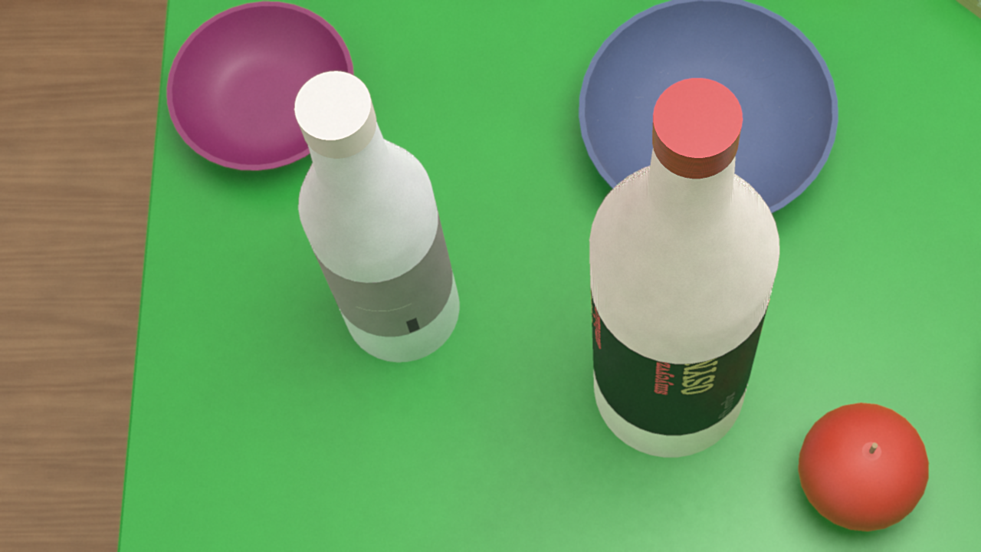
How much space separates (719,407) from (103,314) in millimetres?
1181

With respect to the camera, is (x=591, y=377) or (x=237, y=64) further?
(x=237, y=64)

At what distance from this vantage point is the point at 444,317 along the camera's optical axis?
0.832 meters

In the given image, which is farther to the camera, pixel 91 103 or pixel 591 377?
pixel 91 103

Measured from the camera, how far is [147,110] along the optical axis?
190.9 cm

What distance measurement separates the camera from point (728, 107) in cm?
56.1

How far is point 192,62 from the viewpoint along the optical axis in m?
0.905

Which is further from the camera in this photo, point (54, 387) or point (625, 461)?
point (54, 387)

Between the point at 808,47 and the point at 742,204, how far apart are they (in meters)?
0.265

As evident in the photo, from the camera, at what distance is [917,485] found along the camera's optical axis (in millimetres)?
769

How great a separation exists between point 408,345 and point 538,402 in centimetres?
7.2

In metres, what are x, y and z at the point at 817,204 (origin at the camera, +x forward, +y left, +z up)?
(0.871, -0.171, 0.038)

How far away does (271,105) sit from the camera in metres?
0.909

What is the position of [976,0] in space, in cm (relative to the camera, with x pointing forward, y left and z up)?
(89.2, -26.1, 14.8)

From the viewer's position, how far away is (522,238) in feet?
2.872

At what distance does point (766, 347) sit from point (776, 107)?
13.3 centimetres

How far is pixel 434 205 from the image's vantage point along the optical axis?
29.20 inches

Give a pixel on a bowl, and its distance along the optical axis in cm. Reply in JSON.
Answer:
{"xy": [250, 82], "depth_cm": 91.5}
